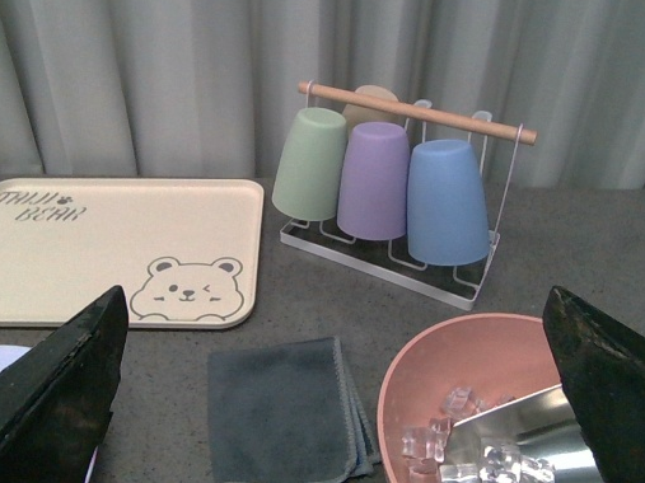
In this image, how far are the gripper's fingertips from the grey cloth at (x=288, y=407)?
Close to 34 cm.
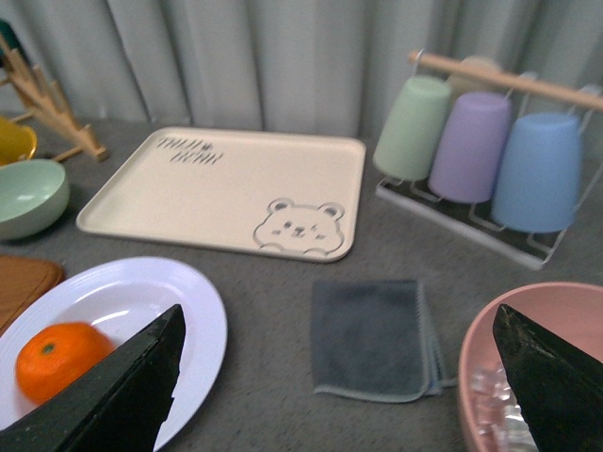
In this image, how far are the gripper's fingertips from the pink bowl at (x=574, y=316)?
Close to 30 cm.
